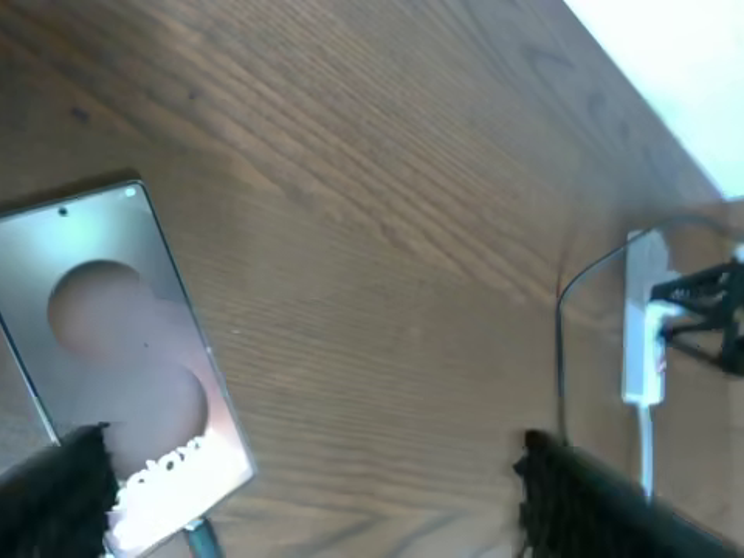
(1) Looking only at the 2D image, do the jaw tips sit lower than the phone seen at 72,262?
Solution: yes
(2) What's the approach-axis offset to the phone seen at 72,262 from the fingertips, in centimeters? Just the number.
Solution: 12.6
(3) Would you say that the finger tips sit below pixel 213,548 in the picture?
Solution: no
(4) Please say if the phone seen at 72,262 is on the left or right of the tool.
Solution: left
